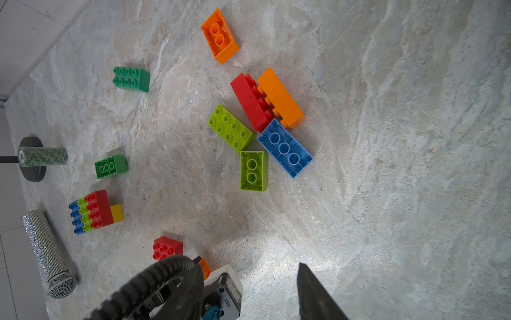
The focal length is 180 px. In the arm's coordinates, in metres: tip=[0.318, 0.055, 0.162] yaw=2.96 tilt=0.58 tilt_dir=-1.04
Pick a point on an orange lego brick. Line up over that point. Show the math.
Orange lego brick: at (215, 28)
Spot straight below the gripper: (294, 207)
Error right in the picture ≈ -0.104 m
Error up in the picture ≈ 0.221 m
Picture right, in the arm's axes = (cos(yaw), sin(yaw)) = (cos(2.96), sin(2.96)) = (-0.984, 0.181)
Picture up, in the arm's axes = (-sin(yaw), cos(yaw)) = (-0.181, -0.984)
Move = error right · picture right + error up · picture up = -0.104 · (-0.984, 0.181) + 0.221 · (-0.181, -0.984) = (0.062, -0.236) m
Goal = tip + move = (0.318, 0.055) + (0.062, -0.236) = (0.380, -0.181) m
Distance to move = √(0.062² + (-0.236)²) = 0.244 m
Lined up before the move (within 0.02 m)? 0.244 ≥ 0.02, so no
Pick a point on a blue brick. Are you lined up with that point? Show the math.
Blue brick: at (275, 139)
Spot straight below the gripper: (294, 207)
Error right in the picture ≈ -0.021 m
Error up in the picture ≈ 0.081 m
Picture right, in the arm's axes = (cos(yaw), sin(yaw)) = (cos(2.96), sin(2.96)) = (-0.984, 0.181)
Picture up, in the arm's axes = (-sin(yaw), cos(yaw)) = (-0.181, -0.984)
Move = error right · picture right + error up · picture up = -0.021 · (-0.984, 0.181) + 0.081 · (-0.181, -0.984) = (0.006, -0.084) m
Goal = tip + move = (0.318, 0.055) + (0.006, -0.084) = (0.324, -0.029) m
Distance to move = √(0.006² + (-0.084)²) = 0.084 m
Lined up (within 0.02 m)? 0.084 ≥ 0.02, so no
